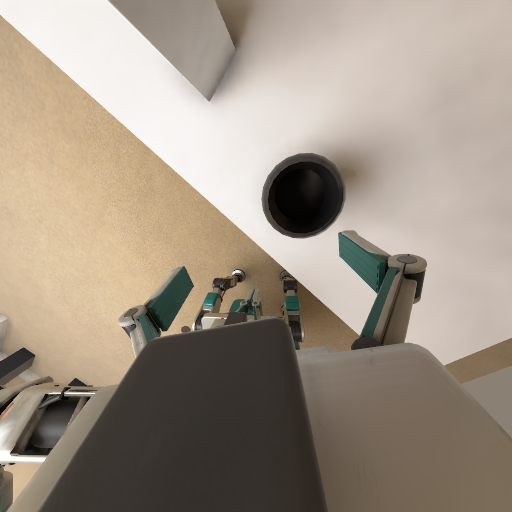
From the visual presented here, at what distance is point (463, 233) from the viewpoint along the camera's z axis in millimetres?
277

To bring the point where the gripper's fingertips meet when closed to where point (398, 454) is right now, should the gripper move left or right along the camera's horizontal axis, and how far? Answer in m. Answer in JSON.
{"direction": "right", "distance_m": 0.019}

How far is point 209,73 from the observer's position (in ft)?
0.78

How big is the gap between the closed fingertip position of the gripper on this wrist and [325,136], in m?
0.22

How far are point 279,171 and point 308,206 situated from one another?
0.11m

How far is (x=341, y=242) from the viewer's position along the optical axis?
157 mm

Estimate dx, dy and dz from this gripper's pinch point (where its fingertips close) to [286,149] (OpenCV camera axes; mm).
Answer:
(43, -169, 107)

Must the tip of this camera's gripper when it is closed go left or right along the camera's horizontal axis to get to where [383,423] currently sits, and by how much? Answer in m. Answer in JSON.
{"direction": "right", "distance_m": 0.019}

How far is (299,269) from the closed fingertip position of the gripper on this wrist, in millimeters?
192

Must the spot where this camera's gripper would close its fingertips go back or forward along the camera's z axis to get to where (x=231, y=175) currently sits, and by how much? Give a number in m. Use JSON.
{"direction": "forward", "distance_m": 0.135}

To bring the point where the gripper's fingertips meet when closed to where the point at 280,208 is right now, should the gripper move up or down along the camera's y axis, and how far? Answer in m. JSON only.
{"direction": "up", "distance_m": 0.081}

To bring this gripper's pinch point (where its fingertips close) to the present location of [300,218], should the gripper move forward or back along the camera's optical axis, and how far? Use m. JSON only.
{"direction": "forward", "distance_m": 0.121}

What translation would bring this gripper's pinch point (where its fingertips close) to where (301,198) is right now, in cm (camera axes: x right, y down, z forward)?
(6.6, -9.4, 10.9)

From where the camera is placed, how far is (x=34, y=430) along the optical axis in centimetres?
19.7

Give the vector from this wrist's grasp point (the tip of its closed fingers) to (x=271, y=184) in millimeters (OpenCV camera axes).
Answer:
(13, -83, 26)

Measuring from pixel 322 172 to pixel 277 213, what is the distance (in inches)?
2.98

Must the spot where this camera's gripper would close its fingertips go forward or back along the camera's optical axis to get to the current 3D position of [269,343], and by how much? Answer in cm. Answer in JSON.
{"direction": "back", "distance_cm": 14.2}

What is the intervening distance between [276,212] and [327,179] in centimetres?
7.6

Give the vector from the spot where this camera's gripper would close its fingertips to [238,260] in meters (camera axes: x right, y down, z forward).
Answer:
(-0.120, 0.025, 1.024)

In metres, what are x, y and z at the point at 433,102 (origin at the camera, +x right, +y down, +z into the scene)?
(0.226, -0.196, 0.231)
